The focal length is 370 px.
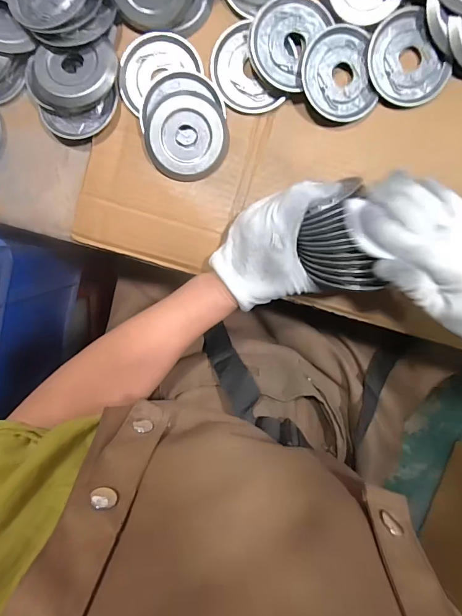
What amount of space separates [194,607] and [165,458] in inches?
3.32

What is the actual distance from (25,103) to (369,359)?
0.537 meters

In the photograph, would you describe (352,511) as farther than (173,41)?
No

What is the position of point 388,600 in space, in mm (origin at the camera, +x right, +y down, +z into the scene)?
(76, 142, 196)

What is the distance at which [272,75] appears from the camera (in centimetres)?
34.8

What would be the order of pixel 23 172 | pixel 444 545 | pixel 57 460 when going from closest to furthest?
1. pixel 57 460
2. pixel 23 172
3. pixel 444 545

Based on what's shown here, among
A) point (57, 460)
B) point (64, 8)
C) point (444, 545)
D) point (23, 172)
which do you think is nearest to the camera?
point (57, 460)

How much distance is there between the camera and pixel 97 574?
0.172 metres

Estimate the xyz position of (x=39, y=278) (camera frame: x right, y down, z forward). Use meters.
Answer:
(-0.271, -0.044, 0.500)

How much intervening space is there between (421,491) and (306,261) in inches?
48.97

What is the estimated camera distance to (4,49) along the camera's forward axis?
336 mm

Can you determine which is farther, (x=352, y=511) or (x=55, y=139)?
(x=55, y=139)

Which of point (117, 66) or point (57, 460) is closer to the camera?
point (57, 460)

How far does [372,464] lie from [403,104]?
1.376ft

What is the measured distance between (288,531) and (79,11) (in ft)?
1.524

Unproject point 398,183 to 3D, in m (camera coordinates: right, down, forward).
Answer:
(0.144, -0.109, 0.316)

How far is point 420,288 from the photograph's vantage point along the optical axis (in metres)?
0.313

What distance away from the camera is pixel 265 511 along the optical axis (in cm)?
21.3

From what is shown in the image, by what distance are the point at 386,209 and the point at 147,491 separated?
27.0 cm

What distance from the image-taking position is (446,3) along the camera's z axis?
1.070ft

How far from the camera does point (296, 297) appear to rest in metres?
0.415

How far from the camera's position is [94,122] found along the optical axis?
36.6 centimetres

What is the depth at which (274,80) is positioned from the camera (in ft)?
1.145
